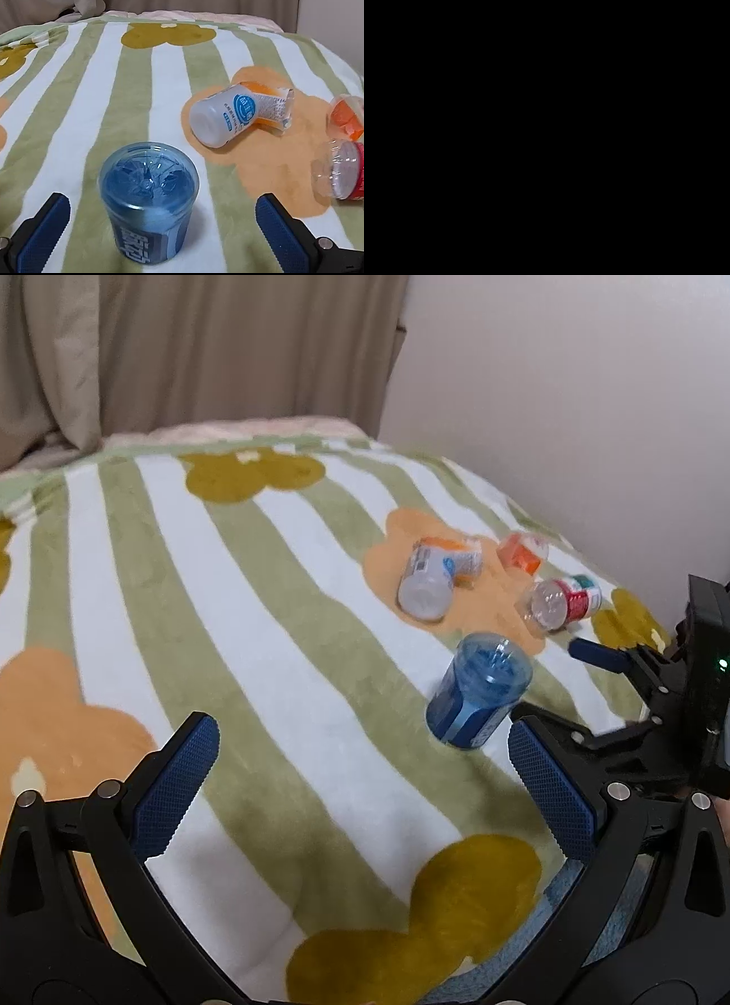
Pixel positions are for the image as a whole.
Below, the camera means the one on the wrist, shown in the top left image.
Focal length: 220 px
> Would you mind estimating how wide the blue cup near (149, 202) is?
Looks like 0.057 metres.
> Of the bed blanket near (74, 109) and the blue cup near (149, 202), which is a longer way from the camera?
The bed blanket is farther.
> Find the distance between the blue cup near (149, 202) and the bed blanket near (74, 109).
approx 0.246 metres
